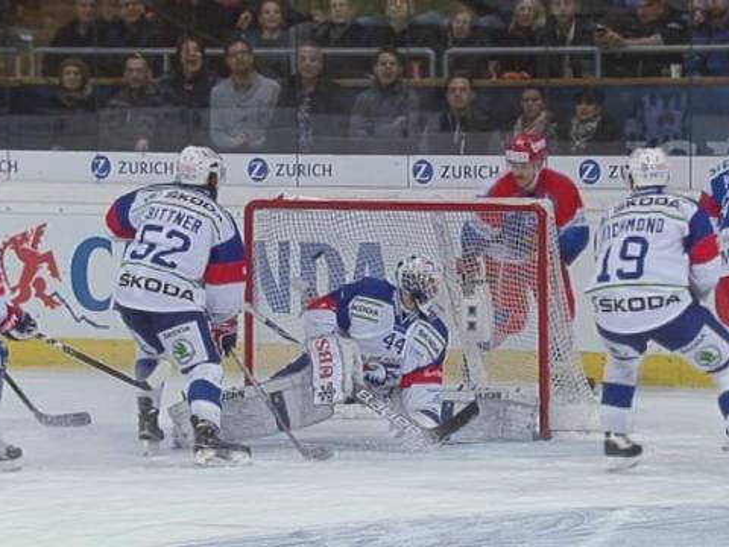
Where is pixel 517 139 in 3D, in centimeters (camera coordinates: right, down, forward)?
(61, -54, 1750)

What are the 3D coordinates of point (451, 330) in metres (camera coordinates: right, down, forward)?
(0.33, 0.22, 16.56)

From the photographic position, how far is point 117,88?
21.0 metres

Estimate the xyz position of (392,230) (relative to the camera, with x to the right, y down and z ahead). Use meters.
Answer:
(0.11, -0.17, 16.91)

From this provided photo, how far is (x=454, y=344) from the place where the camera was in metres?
16.6

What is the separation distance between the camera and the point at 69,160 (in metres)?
20.6

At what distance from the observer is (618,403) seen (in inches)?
573

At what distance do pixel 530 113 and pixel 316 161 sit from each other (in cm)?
109

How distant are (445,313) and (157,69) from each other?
185 inches

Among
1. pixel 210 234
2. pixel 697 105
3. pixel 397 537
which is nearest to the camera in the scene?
pixel 397 537

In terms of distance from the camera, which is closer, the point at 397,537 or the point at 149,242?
the point at 397,537

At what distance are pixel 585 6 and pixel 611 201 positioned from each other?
1106 mm

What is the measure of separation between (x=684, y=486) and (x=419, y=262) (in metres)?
1.75

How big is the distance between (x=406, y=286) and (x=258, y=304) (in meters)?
1.81

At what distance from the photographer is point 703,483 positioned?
14182 mm

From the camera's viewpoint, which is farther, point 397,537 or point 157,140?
point 157,140

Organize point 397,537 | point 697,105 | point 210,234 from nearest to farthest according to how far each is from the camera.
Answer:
point 397,537 → point 210,234 → point 697,105

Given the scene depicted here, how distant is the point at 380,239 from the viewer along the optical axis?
16937mm

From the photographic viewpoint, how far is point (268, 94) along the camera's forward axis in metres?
20.5

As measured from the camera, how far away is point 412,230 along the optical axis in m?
17.0

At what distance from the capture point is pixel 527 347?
16.5m

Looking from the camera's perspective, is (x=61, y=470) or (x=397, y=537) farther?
(x=61, y=470)

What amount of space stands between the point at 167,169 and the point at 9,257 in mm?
909
